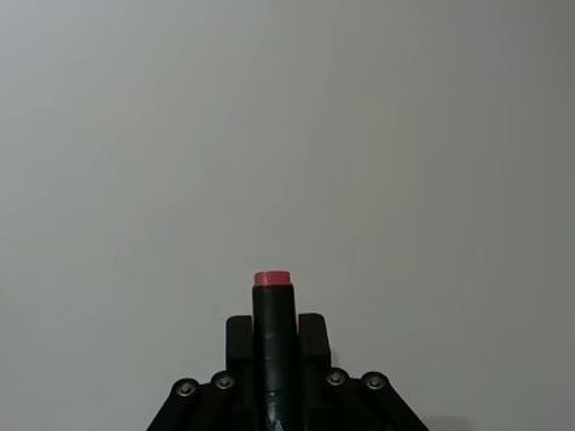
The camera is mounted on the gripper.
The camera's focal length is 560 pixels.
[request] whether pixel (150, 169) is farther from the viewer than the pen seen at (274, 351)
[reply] Yes.
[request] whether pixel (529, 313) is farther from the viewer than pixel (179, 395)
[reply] Yes.
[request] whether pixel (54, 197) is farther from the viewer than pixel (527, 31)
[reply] No.
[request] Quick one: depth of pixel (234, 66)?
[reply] Estimated at 0.334 m.
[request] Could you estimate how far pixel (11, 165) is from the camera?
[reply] Somewhere near 0.297 m.
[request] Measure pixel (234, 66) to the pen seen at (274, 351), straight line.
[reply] About 0.222 m.
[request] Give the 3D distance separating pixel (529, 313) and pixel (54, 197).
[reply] approx 0.249 m
